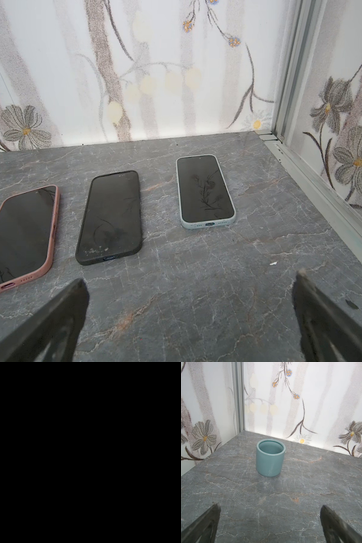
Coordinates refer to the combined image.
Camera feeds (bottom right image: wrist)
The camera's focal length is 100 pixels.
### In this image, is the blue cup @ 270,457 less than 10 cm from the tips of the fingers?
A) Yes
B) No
B) No

